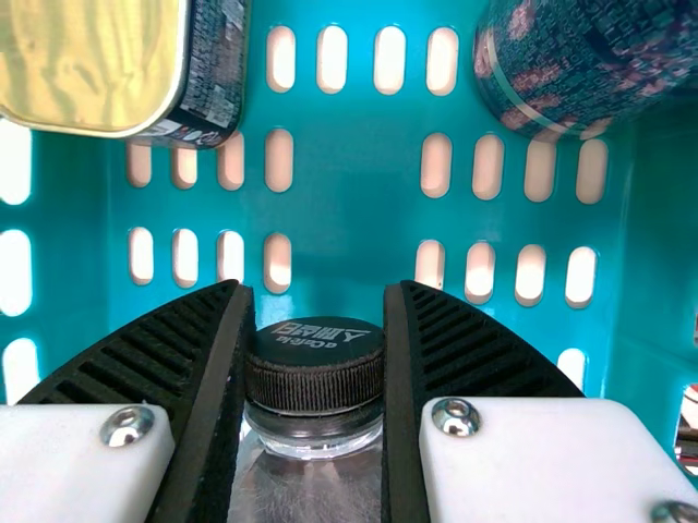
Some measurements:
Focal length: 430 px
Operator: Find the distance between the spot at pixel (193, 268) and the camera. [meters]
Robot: About 0.159 m.
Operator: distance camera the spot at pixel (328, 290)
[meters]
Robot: Its depth is about 0.157 m.
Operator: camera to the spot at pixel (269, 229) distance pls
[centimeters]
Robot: Maybe 15.5 cm.
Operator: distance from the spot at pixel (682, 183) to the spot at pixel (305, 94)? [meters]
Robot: My estimate is 0.122 m.
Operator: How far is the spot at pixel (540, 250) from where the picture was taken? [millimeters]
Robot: 150 mm from the camera.
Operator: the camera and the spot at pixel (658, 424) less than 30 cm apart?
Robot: yep
